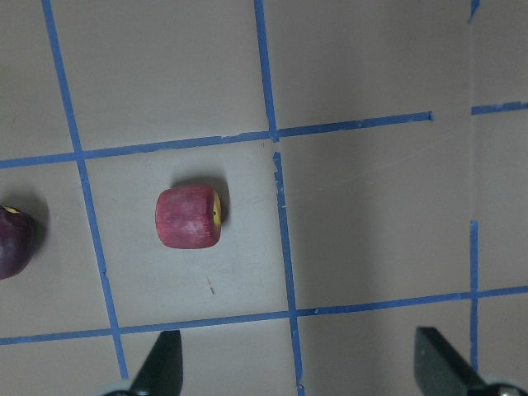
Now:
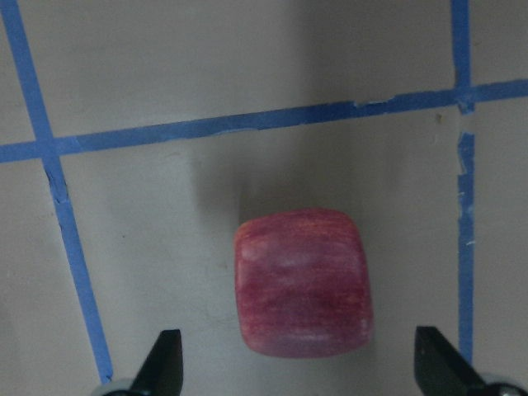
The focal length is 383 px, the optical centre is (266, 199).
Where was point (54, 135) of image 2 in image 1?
[82, 149]
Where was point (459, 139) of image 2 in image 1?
[272, 154]
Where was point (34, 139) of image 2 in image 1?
[73, 151]
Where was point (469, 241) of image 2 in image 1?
[283, 205]
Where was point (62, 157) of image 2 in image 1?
[85, 160]
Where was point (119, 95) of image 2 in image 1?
[112, 132]
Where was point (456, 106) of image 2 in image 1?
[270, 138]
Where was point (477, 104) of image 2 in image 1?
[280, 138]
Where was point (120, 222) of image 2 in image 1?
[112, 191]
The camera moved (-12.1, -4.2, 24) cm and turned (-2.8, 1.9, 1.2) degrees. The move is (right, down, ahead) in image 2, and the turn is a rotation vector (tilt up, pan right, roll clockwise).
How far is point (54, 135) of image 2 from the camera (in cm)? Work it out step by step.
In image 1: (82, 149)
Lens distortion: small
Without the rotation = (82, 149) rotated by (2.8, -1.9, -1.2) degrees = (63, 133)
Shift in x = 63 - 54 = 9 px, too small to triangulate
Depth by eye: about 21.5 cm
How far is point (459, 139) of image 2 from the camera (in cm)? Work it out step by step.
In image 1: (272, 154)
Lens distortion: small
Without the rotation = (272, 154) rotated by (2.8, -1.9, -1.2) degrees = (258, 135)
Shift in x = 258 - 459 = -201 px
Pixels from centre = 258 - 266 = -8 px
Depth = (focal length * move right - pixels from centre * move ahead) / shift = (383 * (-12.1) - (-8) * 24) / (-201) = (-4634.3 - (-192)) / (-201) = -4442.3 / (-201) = 22.1 cm
